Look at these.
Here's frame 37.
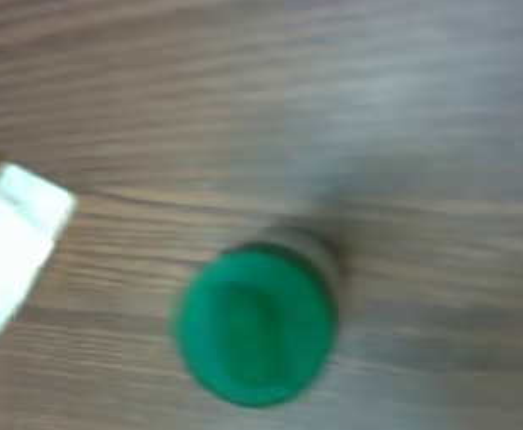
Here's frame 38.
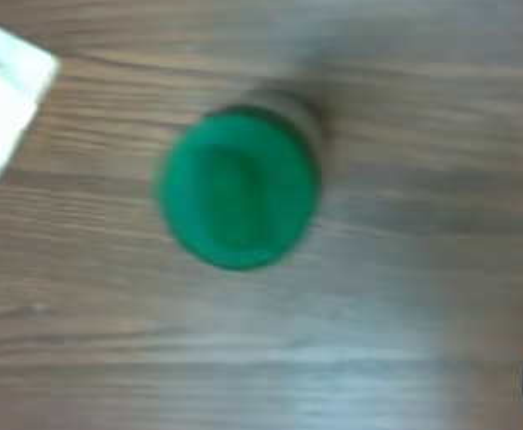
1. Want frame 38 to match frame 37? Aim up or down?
up
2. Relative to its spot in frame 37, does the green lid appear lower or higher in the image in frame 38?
higher
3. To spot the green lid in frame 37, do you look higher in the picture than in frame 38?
no
